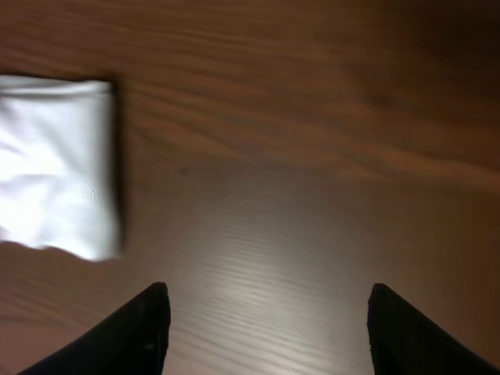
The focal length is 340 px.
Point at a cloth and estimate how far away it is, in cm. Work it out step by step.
Position in the image: (25, 194)
Endpoints: (28, 77), (28, 246)
Apparent size = 246 - 77 = 169 px
True size ≈ 15.2 cm
Distance from the camera = focal length × true size / apparent size = 340 × 15.2 / 169 = 30.6 cm
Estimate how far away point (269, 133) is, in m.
0.253
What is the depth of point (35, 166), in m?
0.294
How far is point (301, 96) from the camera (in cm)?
24.5
